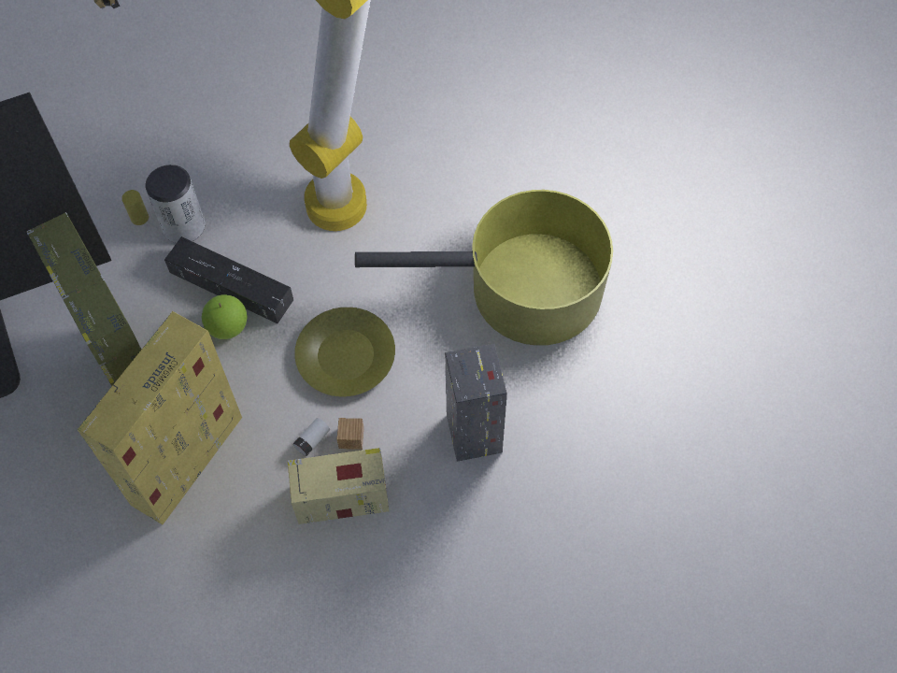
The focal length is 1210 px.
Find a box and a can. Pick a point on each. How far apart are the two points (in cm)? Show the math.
Box: pixel (163, 418), depth ≈ 149.5 cm
Can: pixel (175, 203), depth ≈ 176.2 cm
Difference in the image plane ≈ 29.9 cm
Depth difference = 176.2 - 149.5 = 26.7 cm
Straight-line distance = √(difference in the image plane² + depth difference²) = √(29.9² + 26.7²) = 40.1 cm
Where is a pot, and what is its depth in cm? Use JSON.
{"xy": [528, 265], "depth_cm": 183.2}
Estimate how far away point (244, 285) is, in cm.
177.9
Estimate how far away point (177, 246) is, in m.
1.81
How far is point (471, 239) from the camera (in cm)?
185.9
